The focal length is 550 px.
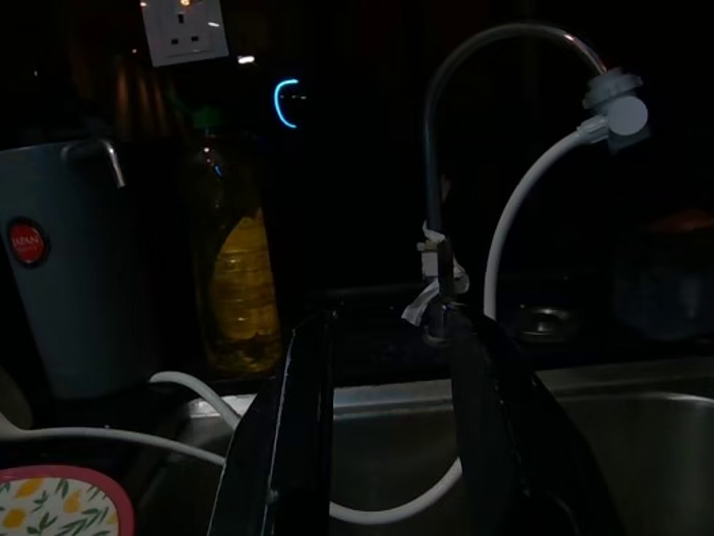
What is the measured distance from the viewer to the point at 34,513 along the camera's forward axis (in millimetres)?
325

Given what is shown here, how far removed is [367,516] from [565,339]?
0.781 ft

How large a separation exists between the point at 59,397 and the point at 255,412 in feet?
1.636

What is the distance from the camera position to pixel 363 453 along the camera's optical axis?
0.484 metres

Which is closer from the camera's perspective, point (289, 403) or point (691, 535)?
point (289, 403)

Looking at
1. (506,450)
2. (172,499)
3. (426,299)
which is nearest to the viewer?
(506,450)

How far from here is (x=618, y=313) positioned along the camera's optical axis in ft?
1.758

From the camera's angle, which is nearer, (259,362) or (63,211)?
(63,211)

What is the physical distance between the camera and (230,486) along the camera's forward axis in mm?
68

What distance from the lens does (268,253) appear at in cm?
51.3

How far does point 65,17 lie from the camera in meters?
0.514

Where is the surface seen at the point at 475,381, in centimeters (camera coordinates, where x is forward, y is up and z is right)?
(8.9, -1.8, 1.9)

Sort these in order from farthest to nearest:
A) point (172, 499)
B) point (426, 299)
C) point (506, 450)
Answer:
point (426, 299)
point (172, 499)
point (506, 450)

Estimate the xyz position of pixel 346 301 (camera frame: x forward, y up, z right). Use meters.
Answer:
(0.579, -0.034, -0.012)

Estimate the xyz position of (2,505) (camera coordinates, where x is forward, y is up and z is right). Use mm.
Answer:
(334, -144, -216)

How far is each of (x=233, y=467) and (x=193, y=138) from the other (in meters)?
0.462

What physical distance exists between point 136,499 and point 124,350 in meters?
0.143

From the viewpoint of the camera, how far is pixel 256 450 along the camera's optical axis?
0.071 metres

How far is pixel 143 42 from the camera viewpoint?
0.521 m

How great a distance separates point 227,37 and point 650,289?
468 mm

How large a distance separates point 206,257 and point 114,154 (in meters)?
0.173

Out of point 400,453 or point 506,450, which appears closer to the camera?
point 506,450

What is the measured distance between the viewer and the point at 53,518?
31.8 centimetres
